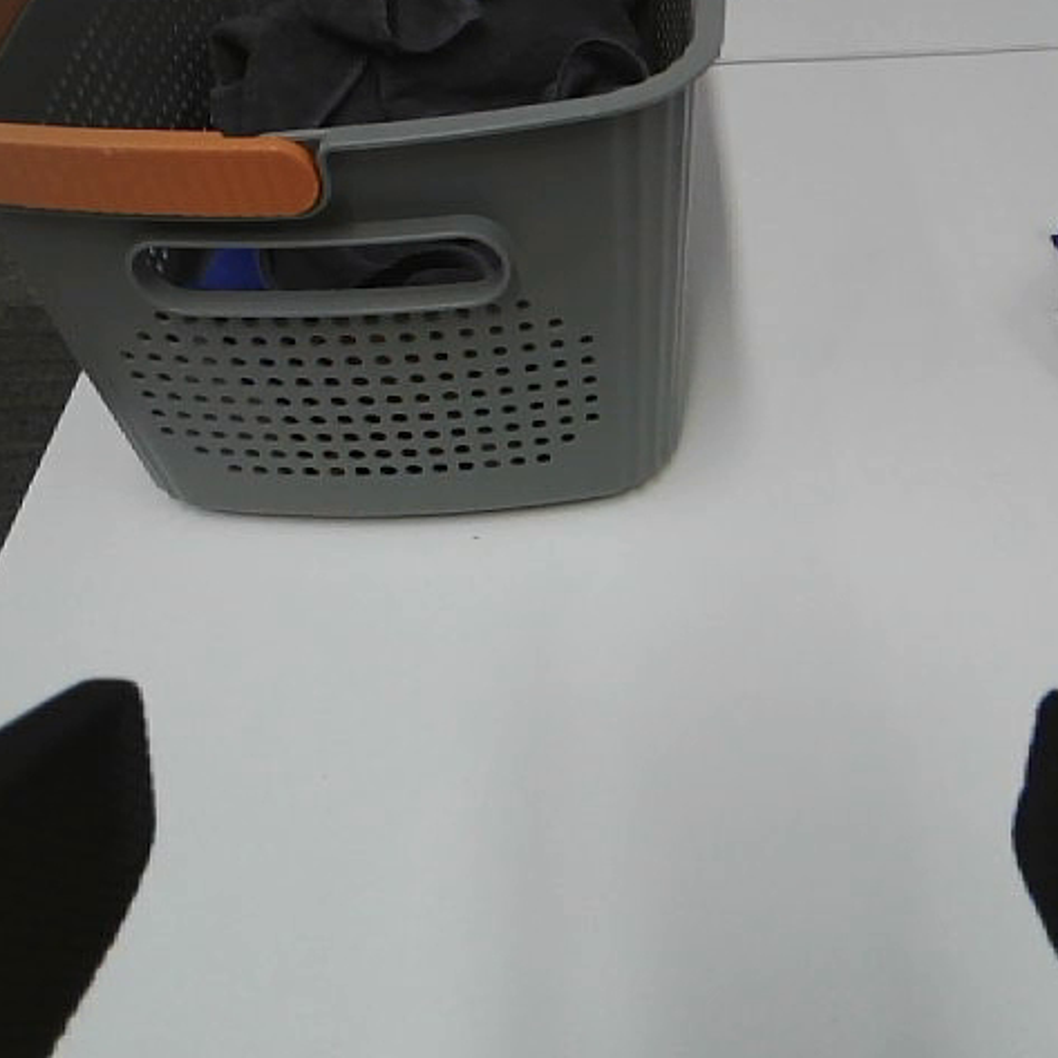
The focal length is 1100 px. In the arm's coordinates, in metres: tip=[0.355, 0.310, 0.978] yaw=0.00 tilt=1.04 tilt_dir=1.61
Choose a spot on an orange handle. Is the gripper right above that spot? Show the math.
Orange handle: pixel (88, 162)
Spot straight below the gripper: below the picture
Offset right in the picture ~ -0.143 m
Offset up in the picture ~ 0.210 m
Picture right, in the arm's axes = (cos(yaw), sin(yaw)) = (cos(0.00), sin(0.00)) = (1.000, 0.000)
Picture up, in the arm's axes = (-sin(yaw), cos(yaw)) = (0.000, 1.000)
Move = offset right * picture right + offset up * picture up = -0.143 * (1.000, 0.000) + 0.210 * (0.000, 1.000) = (-0.143, 0.210) m
New position = tip + move = (0.355, 0.310) + (-0.143, 0.210) = (0.212, 0.520) m
Length of the move = sqrt((-0.143)**2 + 0.210**2) = 0.254 m
Lined up (within 0.02 m)? 0.254 >= 0.02, so no
